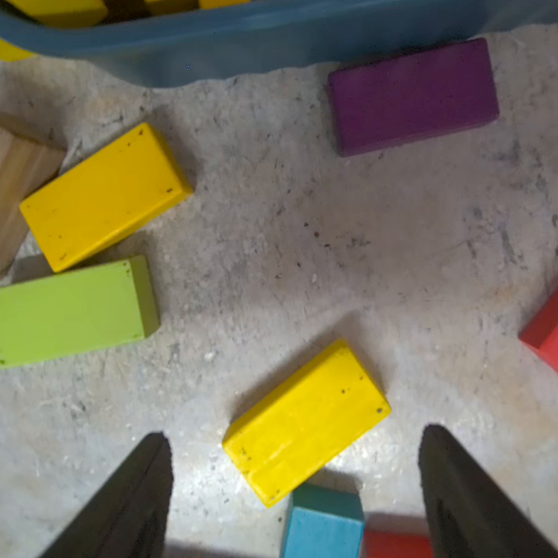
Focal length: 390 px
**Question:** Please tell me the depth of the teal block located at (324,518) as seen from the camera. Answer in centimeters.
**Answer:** 14.8 cm from the camera.

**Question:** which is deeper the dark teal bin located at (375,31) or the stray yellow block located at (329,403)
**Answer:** The stray yellow block.

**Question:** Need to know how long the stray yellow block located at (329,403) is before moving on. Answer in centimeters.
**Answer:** It measures roughly 5.9 cm.

